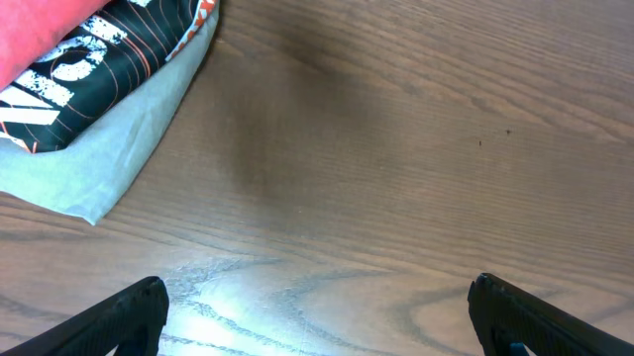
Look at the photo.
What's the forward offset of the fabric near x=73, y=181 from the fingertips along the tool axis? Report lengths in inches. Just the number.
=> 5.6
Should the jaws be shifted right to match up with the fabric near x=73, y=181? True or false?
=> False.
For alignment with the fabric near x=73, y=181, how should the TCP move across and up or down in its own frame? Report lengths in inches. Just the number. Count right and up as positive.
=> -7.2, -1.4
